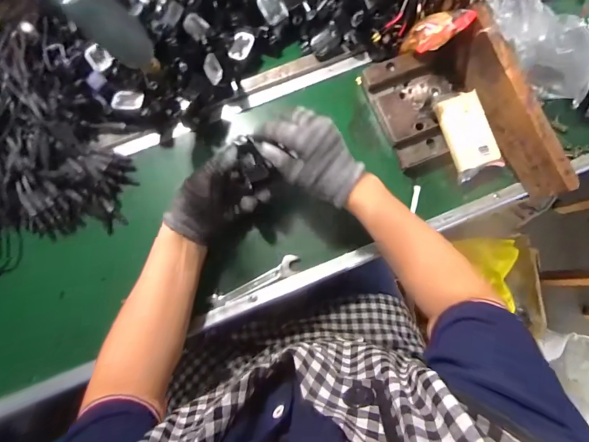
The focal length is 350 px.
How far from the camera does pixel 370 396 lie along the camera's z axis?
267mm

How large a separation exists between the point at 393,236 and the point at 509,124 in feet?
0.707

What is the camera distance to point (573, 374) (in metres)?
0.901

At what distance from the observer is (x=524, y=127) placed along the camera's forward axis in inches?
15.95

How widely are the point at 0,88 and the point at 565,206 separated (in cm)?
143.4

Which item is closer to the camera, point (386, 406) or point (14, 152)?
point (386, 406)

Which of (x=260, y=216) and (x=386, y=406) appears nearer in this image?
(x=386, y=406)

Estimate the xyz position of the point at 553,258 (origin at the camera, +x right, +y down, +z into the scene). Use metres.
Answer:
(1.015, 0.148, 1.328)

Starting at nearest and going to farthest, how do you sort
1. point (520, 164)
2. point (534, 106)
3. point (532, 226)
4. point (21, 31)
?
point (534, 106) < point (520, 164) < point (21, 31) < point (532, 226)

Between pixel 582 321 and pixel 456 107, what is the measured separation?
1.225 meters

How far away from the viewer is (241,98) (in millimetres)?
499

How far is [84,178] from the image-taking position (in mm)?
470

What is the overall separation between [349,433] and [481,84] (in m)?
0.442

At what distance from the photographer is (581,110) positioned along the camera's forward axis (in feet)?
1.559

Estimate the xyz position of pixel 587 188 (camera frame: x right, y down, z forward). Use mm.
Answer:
(906, -100, 1042)

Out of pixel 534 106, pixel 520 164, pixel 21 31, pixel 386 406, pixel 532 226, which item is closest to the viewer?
pixel 386 406

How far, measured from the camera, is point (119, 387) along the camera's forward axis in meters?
0.366

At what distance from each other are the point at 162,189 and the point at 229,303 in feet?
0.632

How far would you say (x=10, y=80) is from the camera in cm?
44.7

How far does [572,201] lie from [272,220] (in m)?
1.122

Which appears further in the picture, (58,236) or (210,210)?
(58,236)

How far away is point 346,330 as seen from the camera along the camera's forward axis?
1.699 ft

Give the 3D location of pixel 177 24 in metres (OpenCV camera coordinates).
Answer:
(-0.152, -0.257, 0.465)
